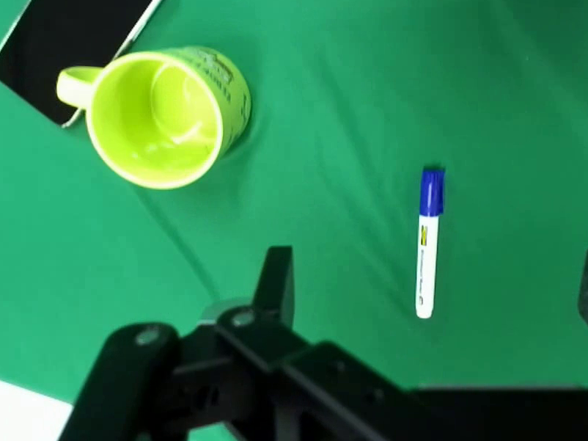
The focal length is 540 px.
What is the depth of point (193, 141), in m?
0.43
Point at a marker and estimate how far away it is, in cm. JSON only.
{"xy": [427, 253], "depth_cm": 44.9}
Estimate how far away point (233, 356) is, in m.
0.11
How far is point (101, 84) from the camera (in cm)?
33.1
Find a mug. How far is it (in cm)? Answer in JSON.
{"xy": [161, 121], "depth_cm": 42.5}
